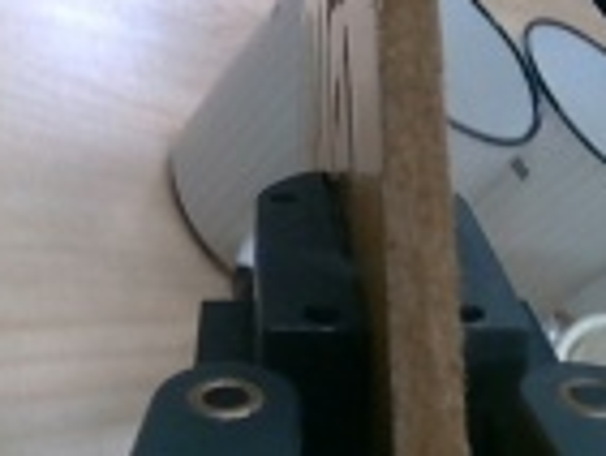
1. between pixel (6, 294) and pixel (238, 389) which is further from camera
pixel (6, 294)
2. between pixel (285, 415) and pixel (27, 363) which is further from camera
pixel (27, 363)
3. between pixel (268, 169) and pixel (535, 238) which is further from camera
pixel (535, 238)
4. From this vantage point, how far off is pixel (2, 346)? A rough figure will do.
~0.24 m
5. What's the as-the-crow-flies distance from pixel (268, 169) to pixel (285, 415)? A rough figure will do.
~0.21 m
